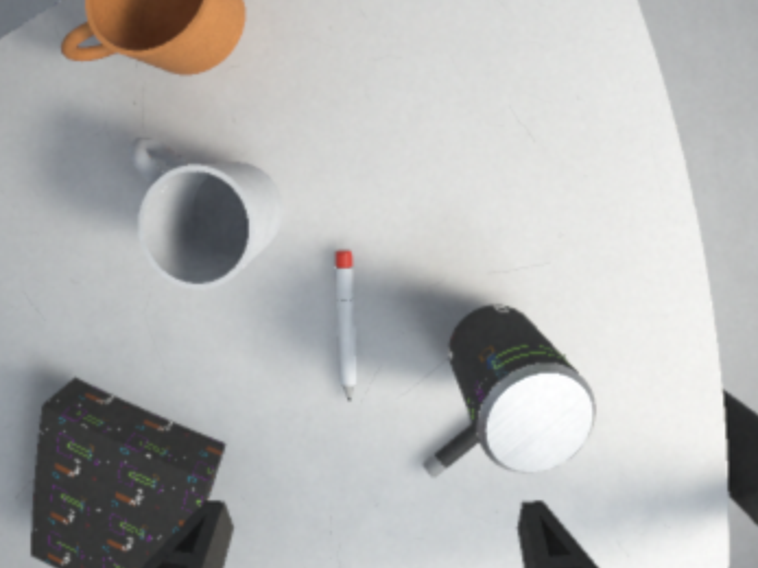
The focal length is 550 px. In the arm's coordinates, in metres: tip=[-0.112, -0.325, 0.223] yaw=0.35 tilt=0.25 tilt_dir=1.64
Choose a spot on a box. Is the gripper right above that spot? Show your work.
Box: pixel (112, 486)
Spot straight below the gripper: (369, 268)
Gap right in the image ≈ -0.195 m
Gap up in the image ≈ -0.142 m
Image right, in the arm's axes = (cos(yaw), sin(yaw)) = (cos(0.35), sin(0.35)) = (0.939, 0.343)
Image up, in the arm's axes = (-sin(yaw), cos(yaw)) = (-0.343, 0.939)
Move = gap right × image right + gap up × image up = -0.195 × (0.939, 0.343) + (-0.142) × (-0.343, 0.939) = (-0.134, -0.200) m
Target = tip + move = (-0.112, -0.325) + (-0.134, -0.200) = (-0.246, -0.525) m
Length of the move = √((-0.134)² + (-0.200)²) = 0.241 m
Lined up (within 0.02 m)? 0.241 ≥ 0.02, so no
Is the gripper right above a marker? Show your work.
Marker: pixel (346, 320)
Spot straight below the gripper: (369, 268)
Gap right in the image ≈ -0.017 m
Gap up in the image ≈ -0.032 m
Image right, in the arm's axes = (cos(yaw), sin(yaw)) = (cos(0.35), sin(0.35)) = (0.939, 0.343)
Image up, in the arm's axes = (-sin(yaw), cos(yaw)) = (-0.343, 0.939)
Move = gap right × image right + gap up × image up = -0.017 × (0.939, 0.343) + (-0.032) × (-0.343, 0.939) = (-0.005, -0.036) m
Target = tip + move = (-0.112, -0.325) + (-0.005, -0.036) = (-0.117, -0.361) m
Length of the move = √((-0.005)² + (-0.036)²) = 0.036 m
Lined up (within 0.02 m)? 0.036 ≥ 0.02, so no
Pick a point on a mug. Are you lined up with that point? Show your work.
Mug: pixel (204, 215)
Spot straight below the gripper: (369, 268)
Gap right in the image ≈ -0.111 m
Gap up in the image ≈ 0.043 m
Image right, in the arm's axes = (cos(yaw), sin(yaw)) = (cos(0.35), sin(0.35)) = (0.939, 0.343)
Image up, in the arm's axes = (-sin(yaw), cos(yaw)) = (-0.343, 0.939)
Move = gap right × image right + gap up × image up = -0.111 × (0.939, 0.343) + 0.043 × (-0.343, 0.939) = (-0.119, 0.002) m
Target = tip + move = (-0.112, -0.325) + (-0.119, 0.002) = (-0.231, -0.323) m
Length of the move = √((-0.119)² + 0.002²) = 0.119 m
Lined up (within 0.02 m)? 0.119 ≥ 0.02, so no
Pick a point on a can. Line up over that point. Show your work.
Can: pixel (518, 392)
Spot straight below the gripper: (369, 268)
Gap right in the image ≈ 0.073 m
Gap up in the image ≈ -0.042 m
Image right, in the arm's axes = (cos(yaw), sin(yaw)) = (cos(0.35), sin(0.35)) = (0.939, 0.343)
Image up, in the arm's axes = (-sin(yaw), cos(yaw)) = (-0.343, 0.939)
Move = gap right × image right + gap up × image up = 0.073 × (0.939, 0.343) + (-0.042) × (-0.343, 0.939) = (0.083, -0.014) m
Target = tip + move = (-0.112, -0.325) + (0.083, -0.014) = (-0.029, -0.339) m
Length of the move = √(0.083² + (-0.014)²) = 0.084 m
Already lined up (within 0.02 m)? 0.084 ≥ 0.02, so no
